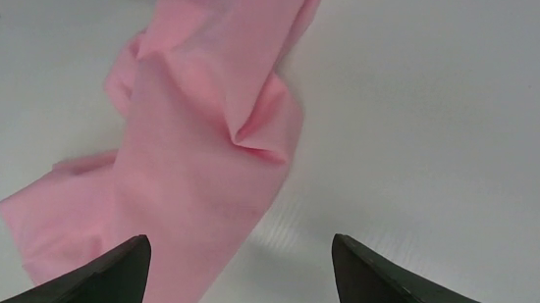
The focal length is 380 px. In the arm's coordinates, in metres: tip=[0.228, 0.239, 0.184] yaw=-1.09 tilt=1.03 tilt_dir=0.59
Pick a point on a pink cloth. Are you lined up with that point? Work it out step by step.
Pink cloth: pixel (196, 171)
Where the gripper would land if lowered vertically: (278, 249)
Error right in the image ≈ -0.064 m
Error up in the image ≈ 0.064 m
Image right, in the arm's axes = (cos(yaw), sin(yaw)) = (cos(-1.09), sin(-1.09)) = (0.462, -0.887)
Image up, in the arm's axes = (-sin(yaw), cos(yaw)) = (0.887, 0.462)
Move = error right × image right + error up × image up = -0.064 × (0.462, -0.887) + 0.064 × (0.887, 0.462) = (0.027, 0.086) m
Goal = tip + move = (0.228, 0.239) + (0.027, 0.086) = (0.255, 0.325) m
Distance to move = √(0.027² + 0.086²) = 0.090 m
Lined up (within 0.02 m)? 0.090 ≥ 0.02, so no
